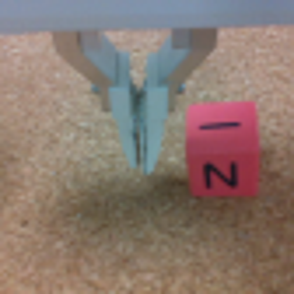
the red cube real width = 3.2 cm
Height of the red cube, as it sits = 3.4 cm
